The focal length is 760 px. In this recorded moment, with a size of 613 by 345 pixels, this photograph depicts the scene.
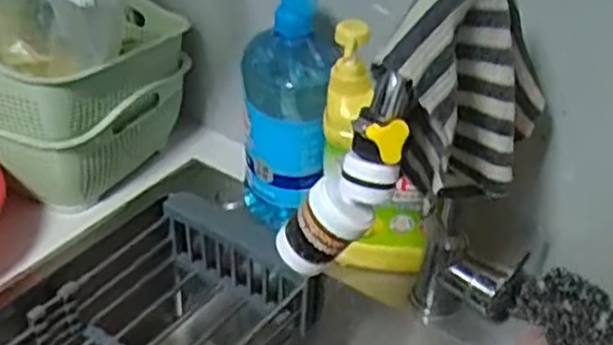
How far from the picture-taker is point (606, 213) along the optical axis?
695mm

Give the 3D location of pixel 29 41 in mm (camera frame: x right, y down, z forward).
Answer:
(-259, -122, 712)

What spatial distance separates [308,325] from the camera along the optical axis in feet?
2.48

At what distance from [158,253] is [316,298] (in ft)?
0.65

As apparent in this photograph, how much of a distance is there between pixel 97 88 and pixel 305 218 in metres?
0.33

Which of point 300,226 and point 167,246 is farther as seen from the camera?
point 167,246

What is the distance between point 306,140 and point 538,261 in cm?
25.4

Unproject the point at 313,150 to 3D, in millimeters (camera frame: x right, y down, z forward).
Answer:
(6, -21, 725)

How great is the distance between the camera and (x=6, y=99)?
2.367ft

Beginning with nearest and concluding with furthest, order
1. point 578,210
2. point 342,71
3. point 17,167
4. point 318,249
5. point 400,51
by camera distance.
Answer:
point 400,51 → point 318,249 → point 342,71 → point 578,210 → point 17,167

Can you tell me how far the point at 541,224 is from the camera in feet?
2.36

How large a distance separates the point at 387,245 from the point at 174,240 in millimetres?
265

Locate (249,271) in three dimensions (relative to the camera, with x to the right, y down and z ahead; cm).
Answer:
(-6.2, 10.7, 82.4)

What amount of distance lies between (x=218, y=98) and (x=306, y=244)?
1.378 ft

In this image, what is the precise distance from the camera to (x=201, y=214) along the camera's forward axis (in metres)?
0.81

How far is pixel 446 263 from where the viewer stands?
0.69m

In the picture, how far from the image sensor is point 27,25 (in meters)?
0.68

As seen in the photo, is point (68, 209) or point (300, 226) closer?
point (300, 226)

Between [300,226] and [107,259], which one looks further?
[107,259]

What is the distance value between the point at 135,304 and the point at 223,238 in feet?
0.40

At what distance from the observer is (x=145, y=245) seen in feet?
2.67

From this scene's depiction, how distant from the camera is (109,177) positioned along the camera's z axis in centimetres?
78.8

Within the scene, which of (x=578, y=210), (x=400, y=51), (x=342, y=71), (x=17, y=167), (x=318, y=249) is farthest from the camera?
(x=17, y=167)
